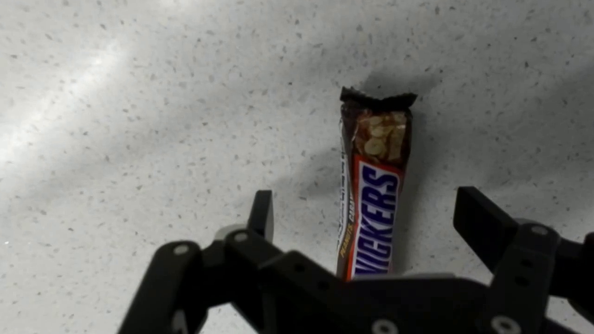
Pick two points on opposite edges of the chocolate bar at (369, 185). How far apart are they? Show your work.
Actual size ≈ 2.9 cm
Endpoints: (341, 183), (401, 189)
Size in pixels = √((401 − 341)² + (189 − 183)²) = 60 px
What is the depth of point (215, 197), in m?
0.185
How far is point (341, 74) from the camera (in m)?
0.163
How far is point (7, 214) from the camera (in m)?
0.189
